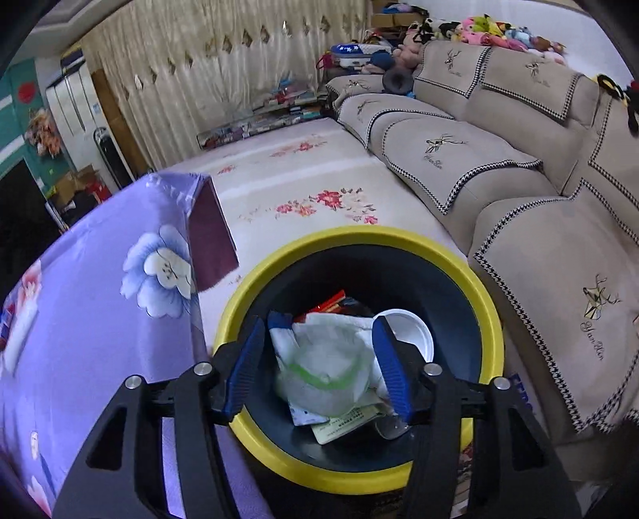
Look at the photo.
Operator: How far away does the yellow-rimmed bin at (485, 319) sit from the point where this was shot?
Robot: Looks like 15.9 cm.
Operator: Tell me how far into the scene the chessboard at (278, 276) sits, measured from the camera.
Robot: I don't see a chessboard.
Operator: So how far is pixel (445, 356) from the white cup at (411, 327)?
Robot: ~5.7 cm
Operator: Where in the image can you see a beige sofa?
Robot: (519, 200)
